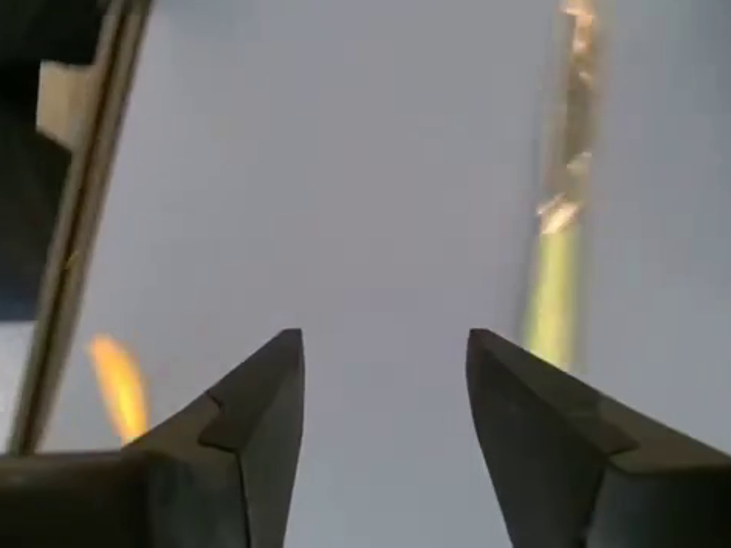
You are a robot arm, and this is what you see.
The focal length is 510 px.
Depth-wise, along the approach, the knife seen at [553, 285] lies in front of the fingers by 10.8 cm.
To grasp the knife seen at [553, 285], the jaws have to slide right.
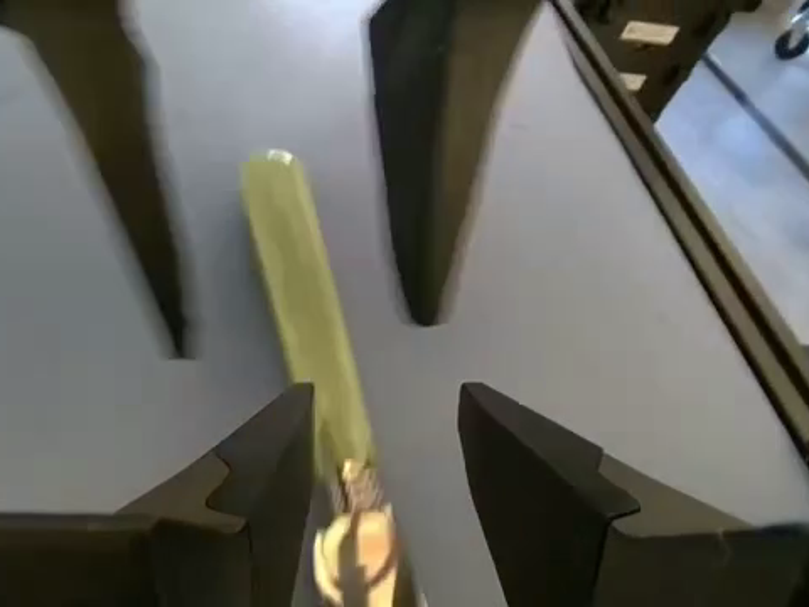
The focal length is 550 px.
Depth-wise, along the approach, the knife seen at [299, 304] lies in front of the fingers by 2.9 cm.
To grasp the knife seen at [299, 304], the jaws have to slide left.
